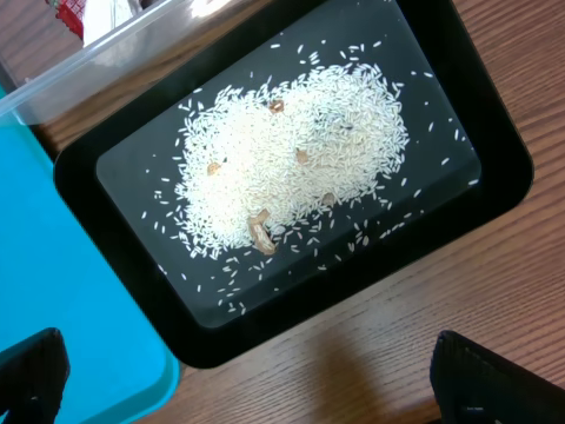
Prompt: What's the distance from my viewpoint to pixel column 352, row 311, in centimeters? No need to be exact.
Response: 32 centimeters

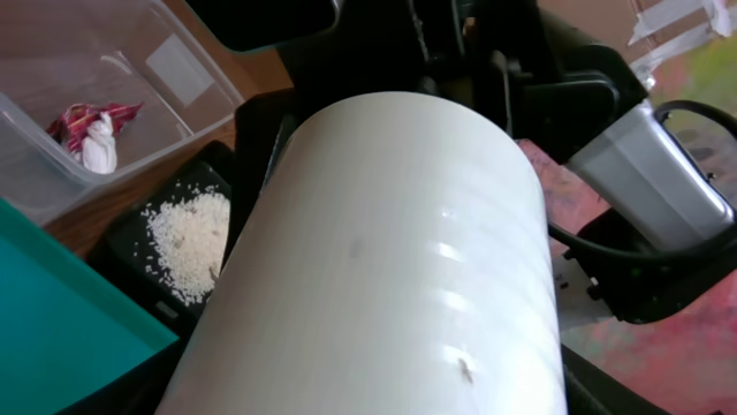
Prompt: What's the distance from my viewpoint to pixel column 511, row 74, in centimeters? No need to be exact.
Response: 18 centimeters

